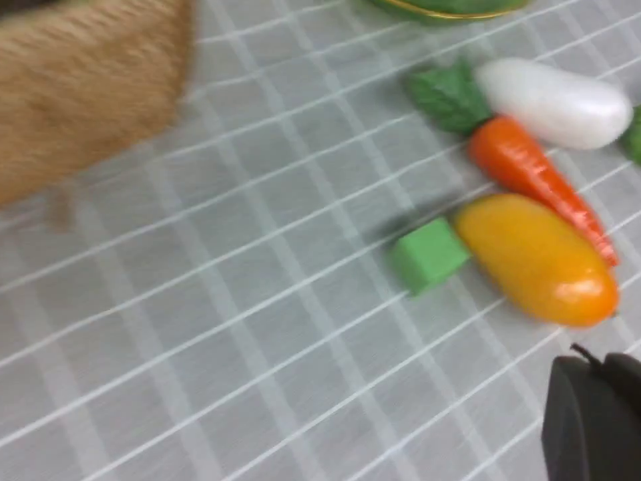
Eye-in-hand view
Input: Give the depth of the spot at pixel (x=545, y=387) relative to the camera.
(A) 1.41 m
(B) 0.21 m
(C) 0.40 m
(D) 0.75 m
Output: (C)
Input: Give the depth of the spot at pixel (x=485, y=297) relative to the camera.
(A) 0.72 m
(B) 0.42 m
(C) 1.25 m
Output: (B)
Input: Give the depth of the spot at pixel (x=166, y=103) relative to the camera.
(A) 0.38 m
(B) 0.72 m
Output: (A)
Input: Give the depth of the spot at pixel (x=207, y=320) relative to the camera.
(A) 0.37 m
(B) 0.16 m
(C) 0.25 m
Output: (A)
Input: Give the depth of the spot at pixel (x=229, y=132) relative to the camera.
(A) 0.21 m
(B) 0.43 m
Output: (B)
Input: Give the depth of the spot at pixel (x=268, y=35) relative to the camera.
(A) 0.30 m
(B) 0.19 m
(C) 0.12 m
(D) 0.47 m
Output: (D)
